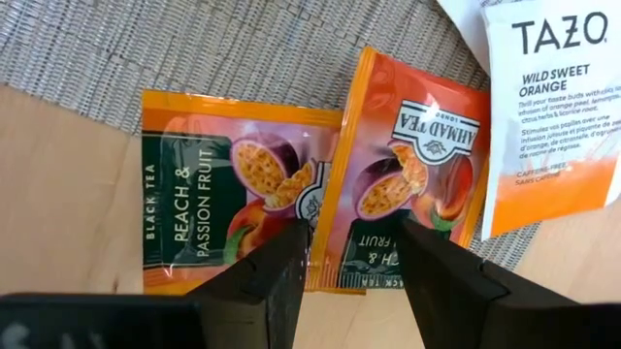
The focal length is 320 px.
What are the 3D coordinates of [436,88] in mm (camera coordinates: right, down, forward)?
(38, -28, 97)

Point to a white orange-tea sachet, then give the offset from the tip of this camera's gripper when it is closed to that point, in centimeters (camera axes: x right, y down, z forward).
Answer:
(557, 107), offset (7.5, -4.4, -0.1)

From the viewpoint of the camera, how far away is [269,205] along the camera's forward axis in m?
0.099

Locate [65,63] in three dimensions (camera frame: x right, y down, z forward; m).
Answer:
(-0.067, -0.031, 0.084)

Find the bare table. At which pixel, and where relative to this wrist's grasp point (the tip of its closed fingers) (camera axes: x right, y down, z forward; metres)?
[58, 194], offset (-0.083, -0.014, -0.020)

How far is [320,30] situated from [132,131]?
0.205ft

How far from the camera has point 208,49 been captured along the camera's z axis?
0.293 ft

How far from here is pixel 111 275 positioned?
0.318 ft

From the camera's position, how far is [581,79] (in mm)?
111

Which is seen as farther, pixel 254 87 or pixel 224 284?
pixel 254 87

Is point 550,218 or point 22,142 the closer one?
point 22,142

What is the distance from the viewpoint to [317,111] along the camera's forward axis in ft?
0.320

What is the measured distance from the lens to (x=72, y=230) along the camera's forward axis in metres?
0.092

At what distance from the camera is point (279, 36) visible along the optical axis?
9.2 cm

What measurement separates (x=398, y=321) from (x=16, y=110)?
140 millimetres

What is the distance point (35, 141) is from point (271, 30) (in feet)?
0.238

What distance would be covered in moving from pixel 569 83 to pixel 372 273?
0.097m

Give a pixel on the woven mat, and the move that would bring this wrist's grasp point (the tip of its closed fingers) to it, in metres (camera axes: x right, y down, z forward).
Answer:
[194,48], offset (-0.044, -0.056, -0.021)

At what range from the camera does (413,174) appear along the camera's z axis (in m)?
0.101

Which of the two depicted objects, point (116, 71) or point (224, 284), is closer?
point (224, 284)
